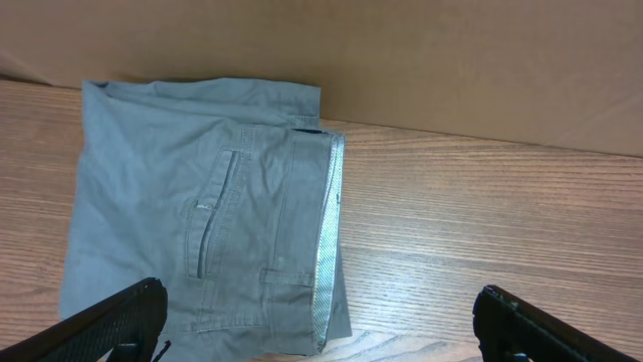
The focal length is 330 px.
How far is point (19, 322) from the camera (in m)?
0.351
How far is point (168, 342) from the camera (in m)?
0.289
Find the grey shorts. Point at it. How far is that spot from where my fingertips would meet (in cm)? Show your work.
Where the fingertips would meet: pixel (319, 297), depth: about 9.5 cm
Grey shorts: pixel (208, 184), depth: about 32.5 cm
Forward = object depth - fingertip depth = 32.5 - 9.5 = 23.0 cm
Right of the fingertips: about -11.3 cm
Down from the fingertips: about -3.1 cm
Total distance = sqrt(forward^2 + right^2 + down^2) = sqrt(23.0^2 + (-11.3)^2 + (-3.1)^2) = 25.8 cm
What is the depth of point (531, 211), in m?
0.409
